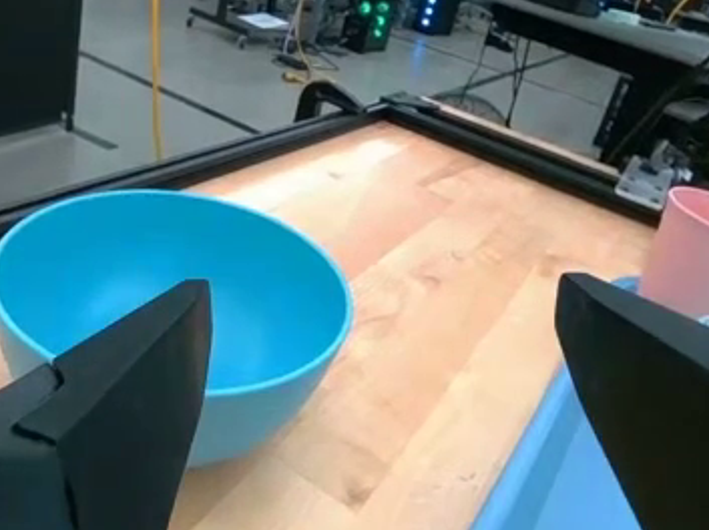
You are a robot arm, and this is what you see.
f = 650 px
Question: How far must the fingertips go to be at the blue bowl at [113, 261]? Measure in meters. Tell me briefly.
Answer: My estimate: 0.255 m.

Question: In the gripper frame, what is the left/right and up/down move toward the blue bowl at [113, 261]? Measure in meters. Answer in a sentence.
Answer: Go 0.117 m to the left and 0.098 m down.

